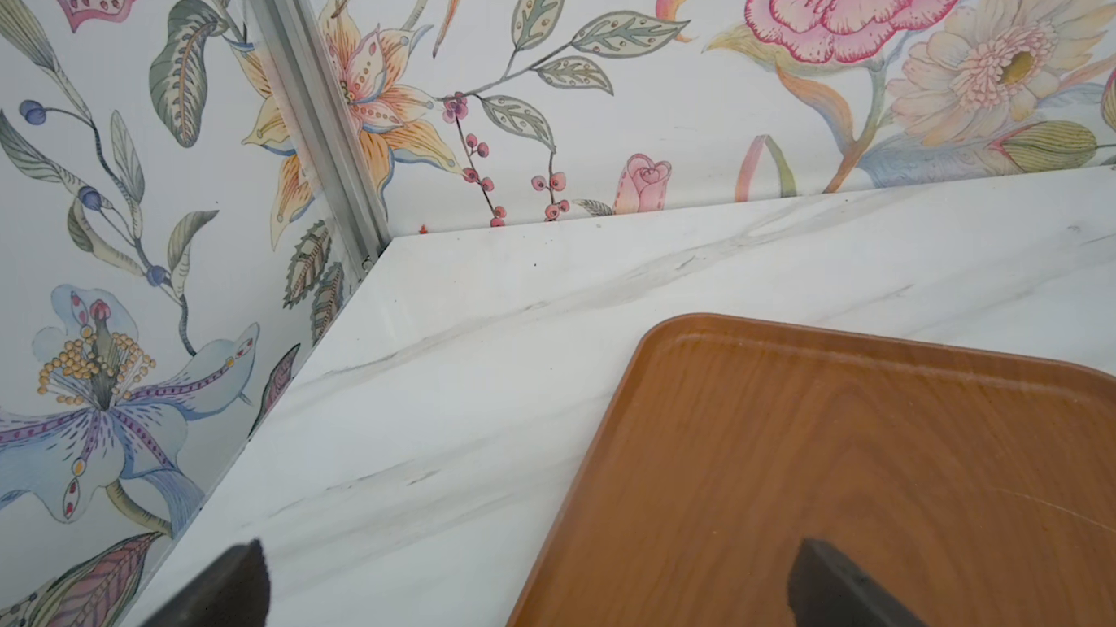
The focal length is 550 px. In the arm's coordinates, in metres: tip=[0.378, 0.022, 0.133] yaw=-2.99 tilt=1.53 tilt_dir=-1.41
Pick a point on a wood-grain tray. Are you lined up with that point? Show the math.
Wood-grain tray: at (943, 468)
Where the gripper would land if lowered vertically: below the image
Offset right in the image: about 0.155 m
Offset up in the image: about 0.105 m
Image right, in the arm's axes = (cos(yaw), sin(yaw)) = (cos(-2.99), sin(-2.99)) = (-0.989, -0.151)
Image up, in the arm's axes = (-sin(yaw), cos(yaw)) = (0.151, -0.989)
Move = offset right * image right + offset up * image up = 0.155 * (-0.989, -0.151) + 0.105 * (0.151, -0.989) = (-0.137, -0.127) m
New position = tip + move = (0.378, 0.022) + (-0.137, -0.127) = (0.241, -0.105) m
Length of the move = sqrt((-0.137)^2 + (-0.127)^2) = 0.187 m
Lined up (within 0.02 m)? 0.187 >= 0.02, so no
